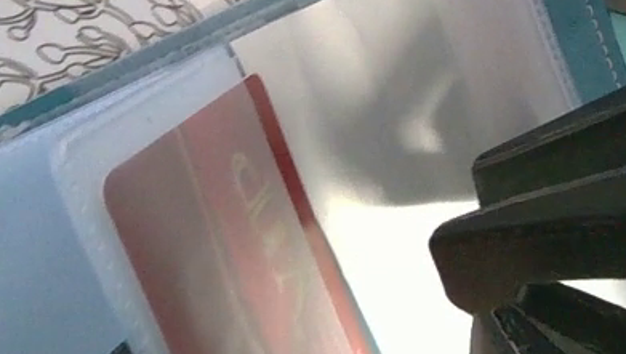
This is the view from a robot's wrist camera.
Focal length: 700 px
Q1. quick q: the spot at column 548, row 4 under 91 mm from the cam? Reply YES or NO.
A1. NO

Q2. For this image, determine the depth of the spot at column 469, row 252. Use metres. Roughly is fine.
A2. approximately 0.11 m

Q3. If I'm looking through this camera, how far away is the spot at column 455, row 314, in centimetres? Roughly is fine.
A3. approximately 15 cm

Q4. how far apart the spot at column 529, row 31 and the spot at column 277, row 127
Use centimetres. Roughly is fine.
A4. approximately 6 cm

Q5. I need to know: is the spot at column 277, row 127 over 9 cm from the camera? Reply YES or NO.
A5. YES

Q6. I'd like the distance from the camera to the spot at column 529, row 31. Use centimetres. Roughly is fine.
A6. approximately 14 cm

